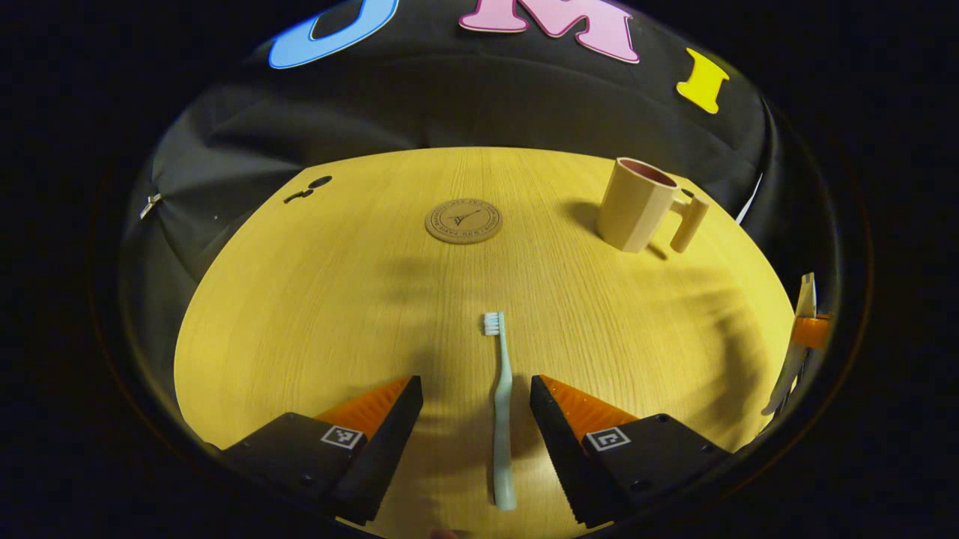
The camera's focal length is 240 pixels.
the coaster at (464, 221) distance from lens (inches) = 11.0
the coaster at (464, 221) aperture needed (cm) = 9.2
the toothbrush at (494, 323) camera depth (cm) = 19.1
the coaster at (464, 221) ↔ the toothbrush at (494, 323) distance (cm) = 15.0
